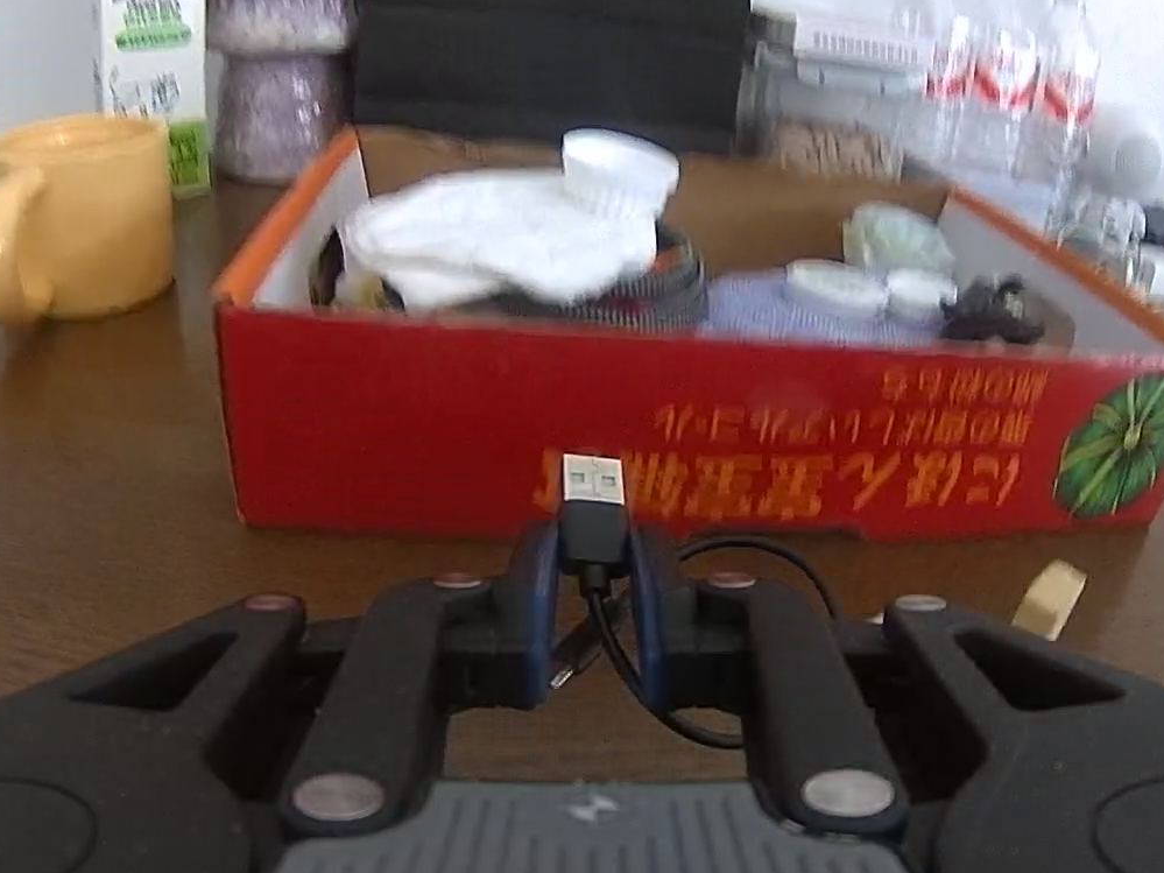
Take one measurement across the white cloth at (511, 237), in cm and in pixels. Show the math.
Physical size ≈ 10.3 cm
Opposite edges: (344, 247), (655, 229)
Size in the image = √((655 − 344)² + (247 − 229)²) = 312 px
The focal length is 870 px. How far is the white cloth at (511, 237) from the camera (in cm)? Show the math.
Depth = focal length × physical size ÷ size in the image = 870 × 10.3 ÷ 312 = 28.7 cm
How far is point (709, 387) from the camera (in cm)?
22.8
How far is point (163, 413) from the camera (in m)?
0.293
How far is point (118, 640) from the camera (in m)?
0.189
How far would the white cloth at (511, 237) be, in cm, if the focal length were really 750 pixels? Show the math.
Depth = focal length × physical size ÷ size in the image = 750 × 10.3 ÷ 312 = 24.8 cm
